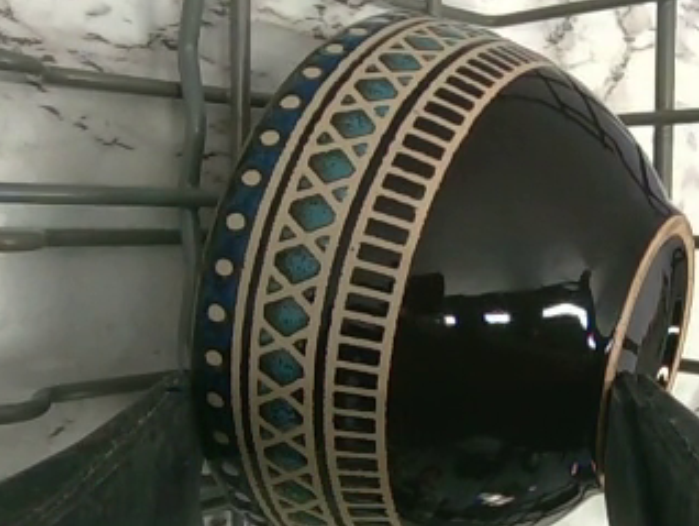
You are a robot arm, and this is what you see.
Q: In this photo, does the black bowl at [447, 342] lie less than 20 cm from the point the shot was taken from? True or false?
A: True.
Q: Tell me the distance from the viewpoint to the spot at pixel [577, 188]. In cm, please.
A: 13.3 cm.
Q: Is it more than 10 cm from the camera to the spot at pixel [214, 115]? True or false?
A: True.
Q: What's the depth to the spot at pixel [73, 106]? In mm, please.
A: 171 mm.
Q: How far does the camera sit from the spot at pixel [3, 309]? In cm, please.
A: 16.4 cm.
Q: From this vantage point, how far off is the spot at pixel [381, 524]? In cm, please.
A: 13.4 cm.
